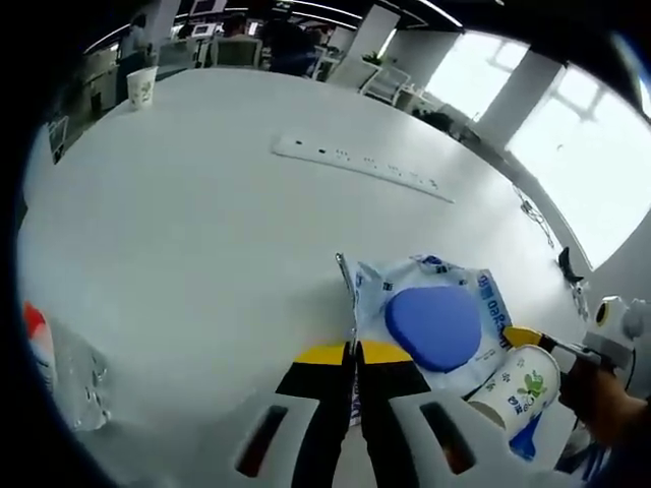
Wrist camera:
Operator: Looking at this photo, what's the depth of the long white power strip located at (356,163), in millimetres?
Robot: 274 millimetres or so.
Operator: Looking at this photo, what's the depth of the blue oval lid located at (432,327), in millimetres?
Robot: 145 millimetres or so.
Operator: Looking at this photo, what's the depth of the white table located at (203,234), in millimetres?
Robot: 135 millimetres or so.
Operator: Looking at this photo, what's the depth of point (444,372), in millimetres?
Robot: 130 millimetres or so.
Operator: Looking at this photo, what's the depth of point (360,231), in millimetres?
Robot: 198 millimetres or so.
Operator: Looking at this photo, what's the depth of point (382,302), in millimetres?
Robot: 148 millimetres or so.
